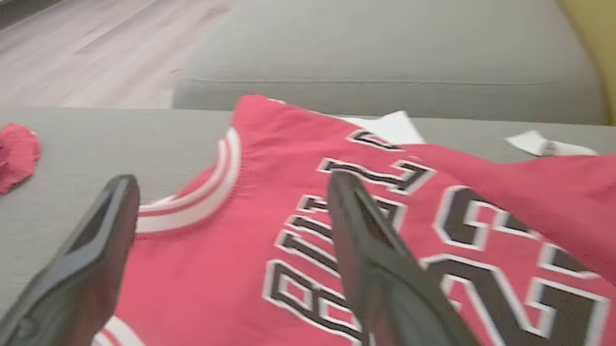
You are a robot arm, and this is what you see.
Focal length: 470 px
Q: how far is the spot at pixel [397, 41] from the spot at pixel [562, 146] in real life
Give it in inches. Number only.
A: 12.5
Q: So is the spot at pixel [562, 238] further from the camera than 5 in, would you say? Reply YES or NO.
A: YES
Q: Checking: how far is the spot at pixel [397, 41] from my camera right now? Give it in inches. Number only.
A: 25.0
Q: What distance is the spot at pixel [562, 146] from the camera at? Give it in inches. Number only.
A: 14.4
